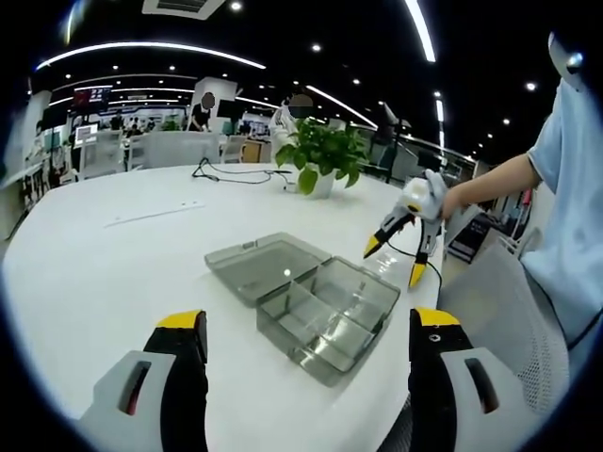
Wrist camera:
How far off is point (179, 161) from whoever took this picture (meters)? Answer: about 0.92 m
how far away is point (312, 83) from the camera in this shot
(Unit: meters) Answer: about 4.06 m
Which one is less deep in the scene, point (353, 279) or point (420, 83)? Answer: point (353, 279)
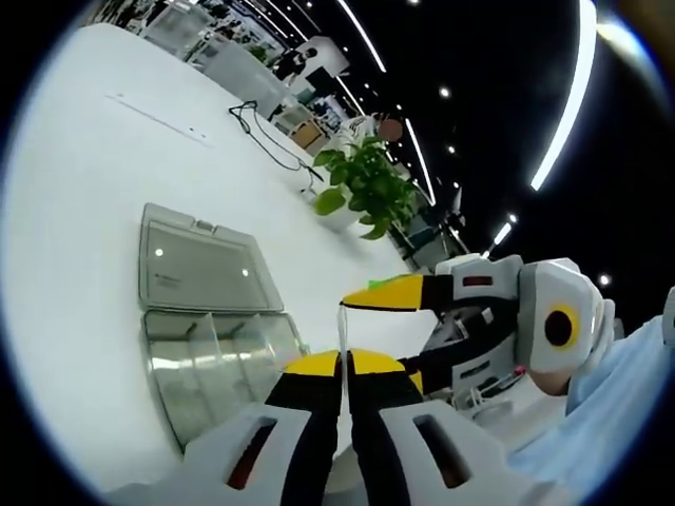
How far off is point (331, 390) from whoever took this picture (meters)? Answer: about 0.07 m
how far away is point (178, 136) from the camera in this shot
(Unit: meters) Answer: about 0.29 m
Which one is less deep in the scene, point (271, 298) or point (302, 372)? Answer: point (302, 372)
